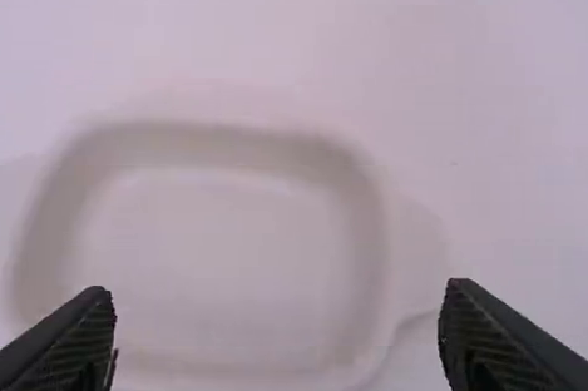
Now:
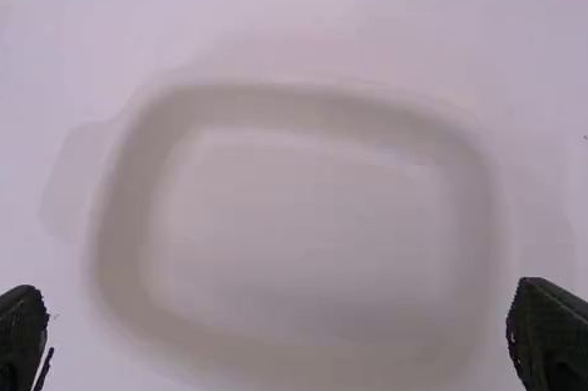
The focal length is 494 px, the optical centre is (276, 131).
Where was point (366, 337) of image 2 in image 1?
[279, 344]
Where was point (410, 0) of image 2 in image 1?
[305, 63]
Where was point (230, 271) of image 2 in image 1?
[148, 295]
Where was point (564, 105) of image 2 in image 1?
[433, 139]
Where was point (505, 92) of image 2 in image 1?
[386, 130]
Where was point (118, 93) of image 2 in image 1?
[43, 143]
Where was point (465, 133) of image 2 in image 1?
[352, 154]
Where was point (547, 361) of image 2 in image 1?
on the gripper
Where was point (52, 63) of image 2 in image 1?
out of view
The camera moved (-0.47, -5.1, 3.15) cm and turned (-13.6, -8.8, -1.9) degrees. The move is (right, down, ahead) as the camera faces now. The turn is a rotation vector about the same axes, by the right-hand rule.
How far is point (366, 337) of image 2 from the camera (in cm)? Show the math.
In image 1: (279, 344)
Lens distortion: small
Without the rotation = (279, 344) rotated by (13.6, 8.8, 1.9) degrees = (348, 218)
Disparity in y = 218 - 337 = -119 px
Pixels from centre = 218 - 131 = 87 px
Depth = (focal length · move down - pixels from centre · move ahead) / disparity = (494 · (-5.1) - 87 · 3.15) / (-119) = (-2519.4 - 274.05) / (-119) = -2793.45 / (-119) = 23.5 cm
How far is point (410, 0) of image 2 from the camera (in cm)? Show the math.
In image 1: (305, 63)
Lens distortion: small
Without the rotation = (305, 63) rotated by (13.6, 8.8, 1.9) degrees = (392, -64)
Disparity in y = -64 - 0 = -64 px
Pixels from centre = -64 - 131 = -195 px
Depth = (focal length · move down - pixels from centre · move ahead) / disparity = (494 · (-5.1) - (-195) · 3.15) / (-64) = (-2519.4 - (-614.25)) / (-64) = -1905.15 / (-64) = 29.8 cm
